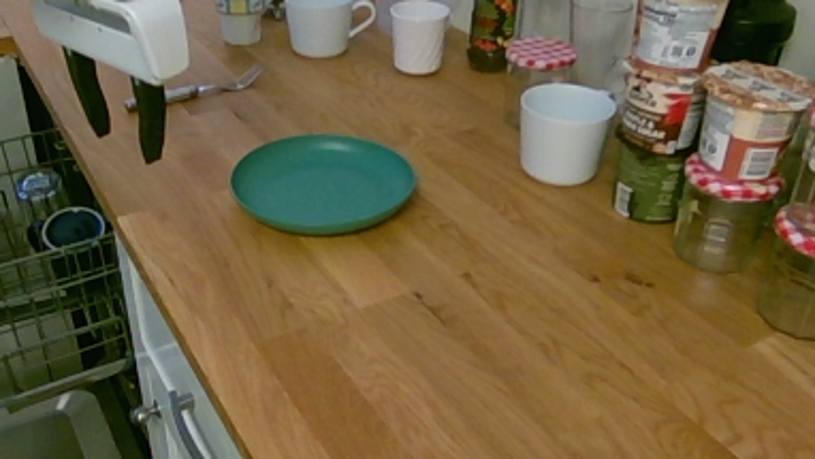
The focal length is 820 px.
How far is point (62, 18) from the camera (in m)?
0.766
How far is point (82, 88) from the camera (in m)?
0.818
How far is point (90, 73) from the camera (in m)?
0.808
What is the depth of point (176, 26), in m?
0.695
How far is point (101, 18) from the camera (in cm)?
72.3
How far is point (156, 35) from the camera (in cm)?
68.3
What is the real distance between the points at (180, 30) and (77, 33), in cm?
12.2
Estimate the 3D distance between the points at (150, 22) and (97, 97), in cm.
17.5
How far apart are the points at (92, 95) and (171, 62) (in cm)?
15.6
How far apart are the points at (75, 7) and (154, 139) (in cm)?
13.7
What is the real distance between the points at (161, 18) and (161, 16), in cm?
0.2
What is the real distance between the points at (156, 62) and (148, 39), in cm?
2.1
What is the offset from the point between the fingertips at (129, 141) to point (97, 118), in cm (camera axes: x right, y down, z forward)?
-3.5, -2.5, 0.9
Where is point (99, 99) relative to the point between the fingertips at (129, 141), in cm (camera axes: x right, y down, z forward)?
-3.1, -4.3, 0.3
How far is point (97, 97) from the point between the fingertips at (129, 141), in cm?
5.5
